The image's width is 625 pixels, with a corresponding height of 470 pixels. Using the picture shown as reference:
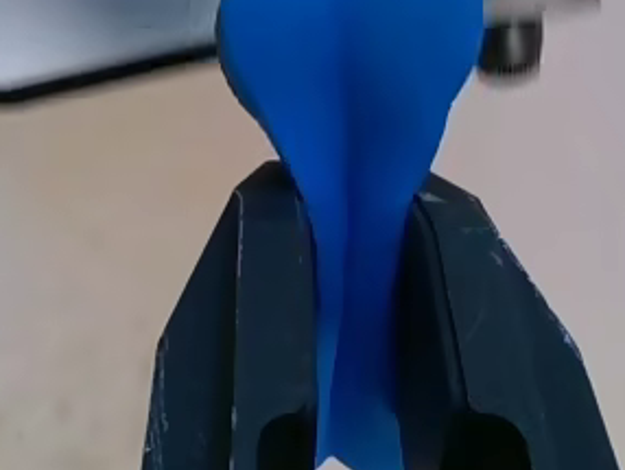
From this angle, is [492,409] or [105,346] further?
[105,346]

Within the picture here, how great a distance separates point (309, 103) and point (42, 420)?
0.123 metres

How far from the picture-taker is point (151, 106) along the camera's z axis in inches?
7.32

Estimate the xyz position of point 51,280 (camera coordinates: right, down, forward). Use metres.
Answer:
(-0.056, 0.010, 0.186)

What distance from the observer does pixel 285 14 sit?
0.337 feet

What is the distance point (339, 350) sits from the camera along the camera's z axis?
11.2cm

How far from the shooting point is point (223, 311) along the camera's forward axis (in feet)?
0.298

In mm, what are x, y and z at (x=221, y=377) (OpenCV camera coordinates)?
(-9, 13, 84)

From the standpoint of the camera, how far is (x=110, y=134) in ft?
0.598

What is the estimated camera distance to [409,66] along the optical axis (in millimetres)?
103

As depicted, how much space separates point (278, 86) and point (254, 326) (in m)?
0.032

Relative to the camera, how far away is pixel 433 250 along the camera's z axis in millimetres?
99

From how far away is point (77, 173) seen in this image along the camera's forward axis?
18.1 centimetres

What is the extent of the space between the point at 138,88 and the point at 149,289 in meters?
0.049

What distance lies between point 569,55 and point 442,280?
0.209 m

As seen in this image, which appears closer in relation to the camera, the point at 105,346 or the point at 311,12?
the point at 311,12

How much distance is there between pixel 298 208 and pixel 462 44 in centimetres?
2.8

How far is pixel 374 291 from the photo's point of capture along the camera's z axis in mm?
109

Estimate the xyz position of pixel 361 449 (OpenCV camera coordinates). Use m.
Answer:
(0.006, 0.027, 0.115)

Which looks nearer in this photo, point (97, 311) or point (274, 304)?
point (274, 304)

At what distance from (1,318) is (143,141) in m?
0.048
